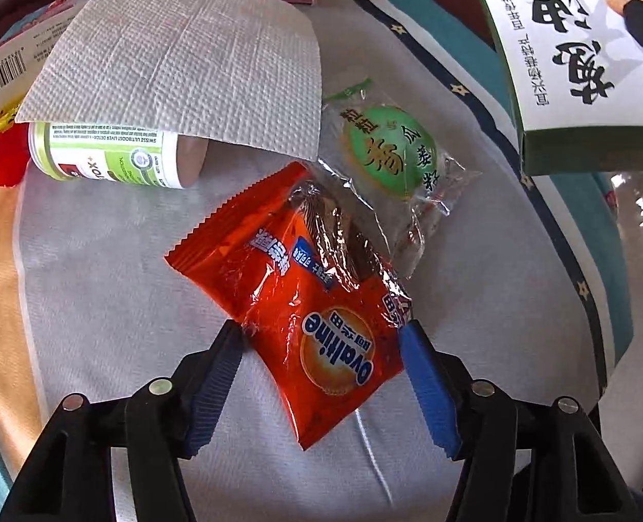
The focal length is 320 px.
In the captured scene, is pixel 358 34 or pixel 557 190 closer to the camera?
pixel 557 190

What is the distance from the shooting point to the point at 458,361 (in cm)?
8.8

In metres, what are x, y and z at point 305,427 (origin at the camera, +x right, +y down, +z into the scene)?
(-0.005, 0.056, 0.096)

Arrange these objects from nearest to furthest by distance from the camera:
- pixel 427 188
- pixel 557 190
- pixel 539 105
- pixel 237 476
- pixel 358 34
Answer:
pixel 539 105 → pixel 237 476 → pixel 427 188 → pixel 557 190 → pixel 358 34

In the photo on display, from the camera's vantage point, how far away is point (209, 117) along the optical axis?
0.10 m

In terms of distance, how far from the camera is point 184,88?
0.331 feet

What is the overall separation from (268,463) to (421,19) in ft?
1.27

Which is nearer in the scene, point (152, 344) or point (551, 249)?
point (152, 344)

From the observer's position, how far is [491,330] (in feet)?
0.47

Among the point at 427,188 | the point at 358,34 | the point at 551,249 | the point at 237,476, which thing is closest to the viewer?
the point at 237,476

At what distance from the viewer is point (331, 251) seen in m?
0.11

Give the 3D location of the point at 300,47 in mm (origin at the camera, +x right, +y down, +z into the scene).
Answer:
(-11, -110, 134)

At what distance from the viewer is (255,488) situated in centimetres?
10.2

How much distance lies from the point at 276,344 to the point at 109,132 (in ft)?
0.34

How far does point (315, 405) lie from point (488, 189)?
0.532ft

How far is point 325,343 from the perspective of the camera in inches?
4.08

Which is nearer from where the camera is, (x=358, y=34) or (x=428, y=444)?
(x=428, y=444)

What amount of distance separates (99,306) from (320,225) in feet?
0.35

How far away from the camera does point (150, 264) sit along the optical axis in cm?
12.7

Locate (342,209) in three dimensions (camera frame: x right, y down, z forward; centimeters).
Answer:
(0.8, -2.0, 11.9)

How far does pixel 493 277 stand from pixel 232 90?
158 millimetres

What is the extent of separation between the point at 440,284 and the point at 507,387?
69mm

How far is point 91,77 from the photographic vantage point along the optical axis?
8.5 cm
